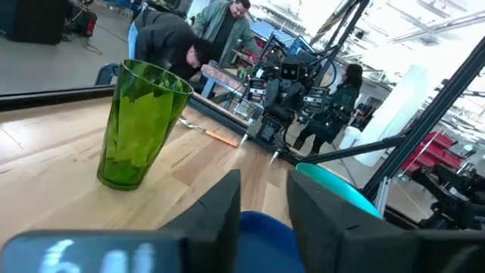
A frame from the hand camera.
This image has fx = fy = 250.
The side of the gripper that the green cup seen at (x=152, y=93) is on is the left.
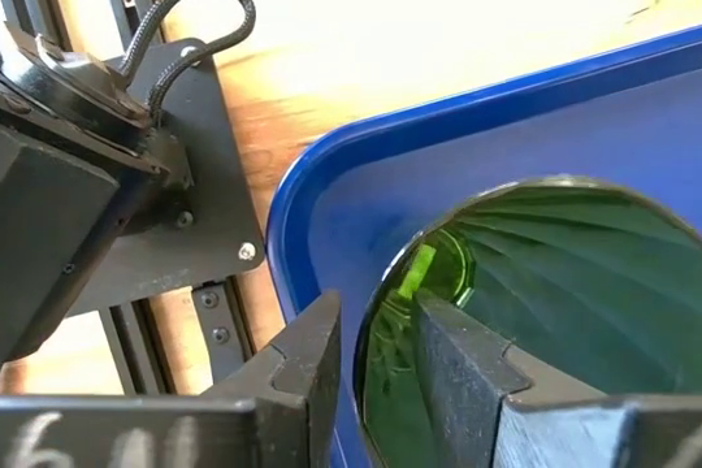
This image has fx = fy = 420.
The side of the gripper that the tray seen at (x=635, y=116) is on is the right.
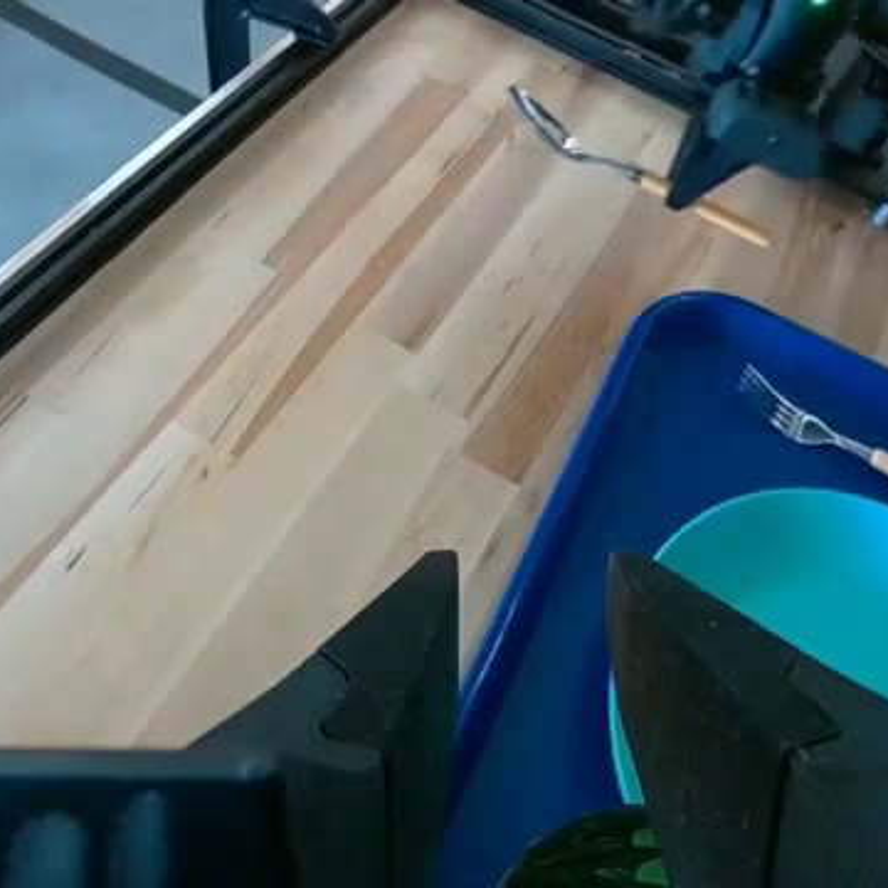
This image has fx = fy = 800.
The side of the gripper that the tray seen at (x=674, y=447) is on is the right.
